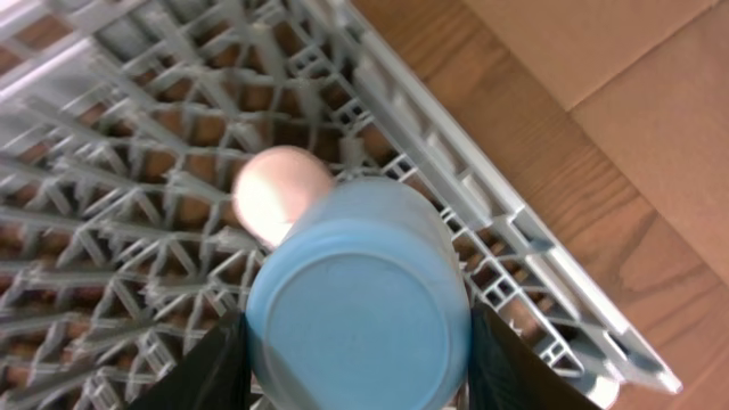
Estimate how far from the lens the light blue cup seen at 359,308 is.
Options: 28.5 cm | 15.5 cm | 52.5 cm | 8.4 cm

8.4 cm

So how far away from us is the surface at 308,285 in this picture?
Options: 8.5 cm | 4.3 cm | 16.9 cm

8.5 cm

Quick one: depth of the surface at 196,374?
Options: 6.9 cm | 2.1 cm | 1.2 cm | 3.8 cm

6.9 cm

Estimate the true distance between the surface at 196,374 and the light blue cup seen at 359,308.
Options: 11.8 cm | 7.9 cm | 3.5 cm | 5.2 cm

3.5 cm

